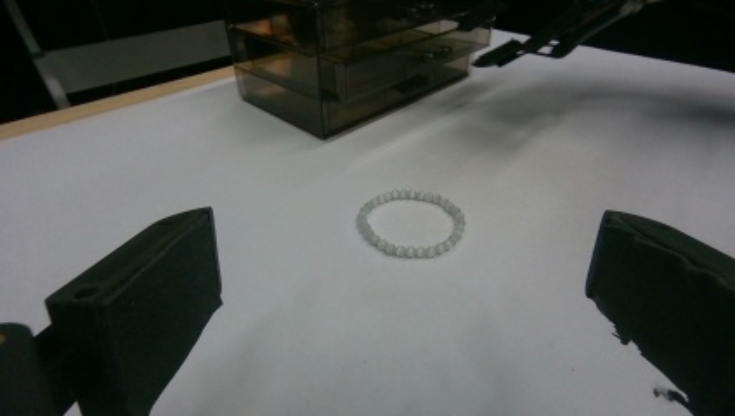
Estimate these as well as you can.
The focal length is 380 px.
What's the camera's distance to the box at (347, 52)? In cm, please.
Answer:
30.1
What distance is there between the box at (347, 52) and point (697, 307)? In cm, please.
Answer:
28.6
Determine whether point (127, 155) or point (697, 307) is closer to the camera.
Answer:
point (697, 307)
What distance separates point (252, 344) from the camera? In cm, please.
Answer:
17.1
